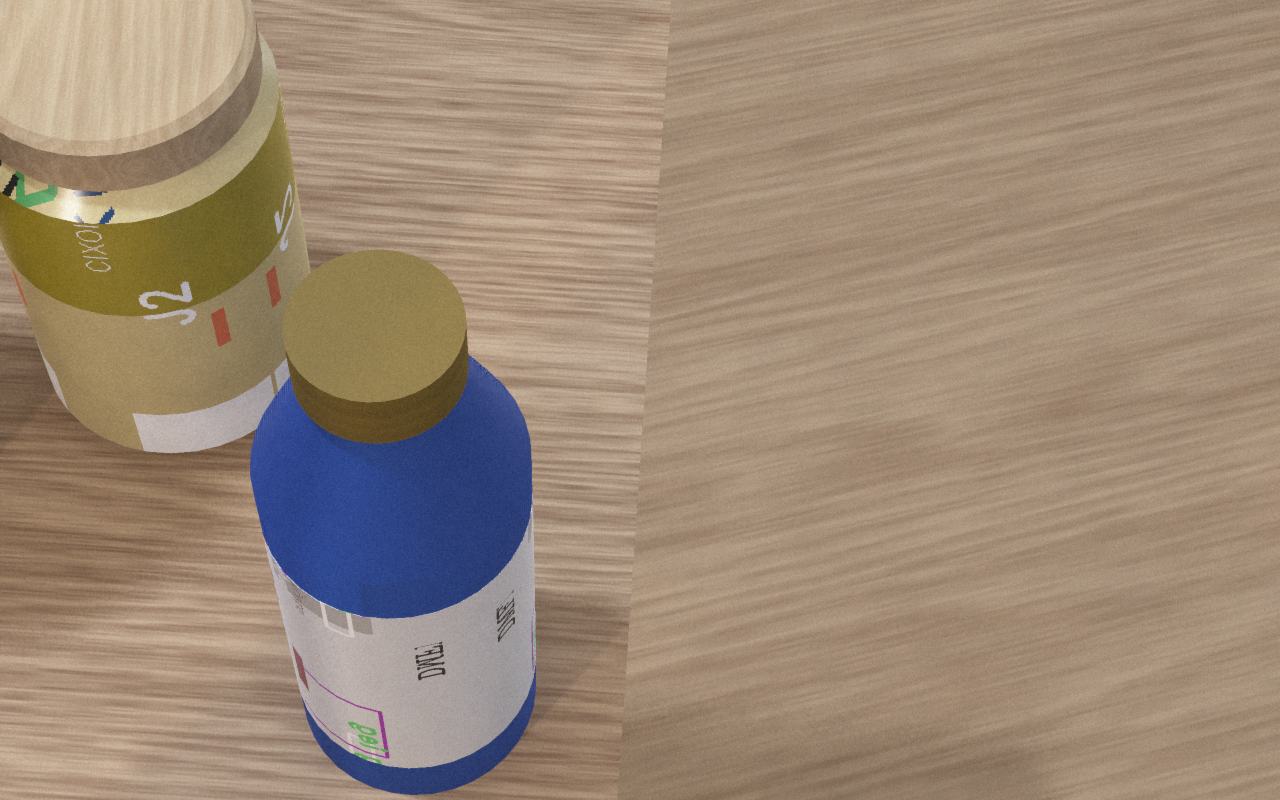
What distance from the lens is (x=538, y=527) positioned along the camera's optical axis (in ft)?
1.660

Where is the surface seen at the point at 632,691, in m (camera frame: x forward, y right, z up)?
(1.289, -0.004, -0.169)

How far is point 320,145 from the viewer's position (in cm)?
56.1

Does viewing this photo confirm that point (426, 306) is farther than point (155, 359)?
No

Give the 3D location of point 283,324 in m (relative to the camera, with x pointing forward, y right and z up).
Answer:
(0.363, -0.058, 0.012)

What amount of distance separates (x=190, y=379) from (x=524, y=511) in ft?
0.371

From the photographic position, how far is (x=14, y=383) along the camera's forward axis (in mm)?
522

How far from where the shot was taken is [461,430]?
378 millimetres

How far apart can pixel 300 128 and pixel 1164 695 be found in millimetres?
866

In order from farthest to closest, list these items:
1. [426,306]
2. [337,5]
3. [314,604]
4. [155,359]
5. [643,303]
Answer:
1. [337,5]
2. [643,303]
3. [155,359]
4. [314,604]
5. [426,306]

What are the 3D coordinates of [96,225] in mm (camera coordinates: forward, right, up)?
(432, -105, 34)

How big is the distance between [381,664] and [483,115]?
195 mm

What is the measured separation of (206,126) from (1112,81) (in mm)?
1201

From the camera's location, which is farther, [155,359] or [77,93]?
[155,359]

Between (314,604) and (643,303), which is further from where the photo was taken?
(643,303)

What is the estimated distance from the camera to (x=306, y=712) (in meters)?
0.473

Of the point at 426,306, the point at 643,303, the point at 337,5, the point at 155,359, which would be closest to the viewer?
the point at 426,306

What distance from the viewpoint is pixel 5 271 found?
1.766ft

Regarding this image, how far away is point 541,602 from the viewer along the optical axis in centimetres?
49.6

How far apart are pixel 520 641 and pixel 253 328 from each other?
0.096 m

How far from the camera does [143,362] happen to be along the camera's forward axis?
47.4 centimetres

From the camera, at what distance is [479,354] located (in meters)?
0.530

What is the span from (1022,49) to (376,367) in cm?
125.6
